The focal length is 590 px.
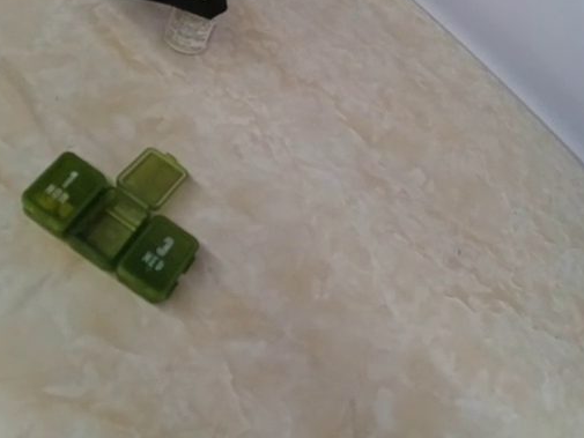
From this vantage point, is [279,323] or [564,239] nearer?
[279,323]

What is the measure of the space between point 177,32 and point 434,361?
27.6 centimetres

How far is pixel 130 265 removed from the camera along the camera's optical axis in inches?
11.07

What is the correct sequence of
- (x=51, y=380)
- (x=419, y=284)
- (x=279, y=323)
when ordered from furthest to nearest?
(x=419, y=284), (x=279, y=323), (x=51, y=380)

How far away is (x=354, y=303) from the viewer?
357 mm

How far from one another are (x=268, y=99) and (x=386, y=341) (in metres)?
0.19

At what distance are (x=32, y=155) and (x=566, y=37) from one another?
499mm

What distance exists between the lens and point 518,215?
47.1 centimetres

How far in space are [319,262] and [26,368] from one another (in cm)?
18.0

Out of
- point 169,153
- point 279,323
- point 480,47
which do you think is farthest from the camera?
point 480,47

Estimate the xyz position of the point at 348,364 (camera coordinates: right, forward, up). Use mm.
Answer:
(32, 333, -84)

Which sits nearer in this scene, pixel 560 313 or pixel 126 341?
pixel 126 341

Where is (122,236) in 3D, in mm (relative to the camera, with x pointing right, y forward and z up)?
(-90, 307, -9)

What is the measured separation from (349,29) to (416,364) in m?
0.30

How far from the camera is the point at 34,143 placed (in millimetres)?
321

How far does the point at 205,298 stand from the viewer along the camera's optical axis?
1.043ft

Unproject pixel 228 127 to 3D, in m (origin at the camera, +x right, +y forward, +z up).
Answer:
(-0.042, 0.388, 0.061)

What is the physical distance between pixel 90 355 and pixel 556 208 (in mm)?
410

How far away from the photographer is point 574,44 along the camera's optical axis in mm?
540

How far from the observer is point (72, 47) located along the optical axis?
1.207 ft

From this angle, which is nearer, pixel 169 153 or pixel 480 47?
pixel 169 153

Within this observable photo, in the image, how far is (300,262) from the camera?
35.6 centimetres

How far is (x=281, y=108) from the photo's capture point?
418mm
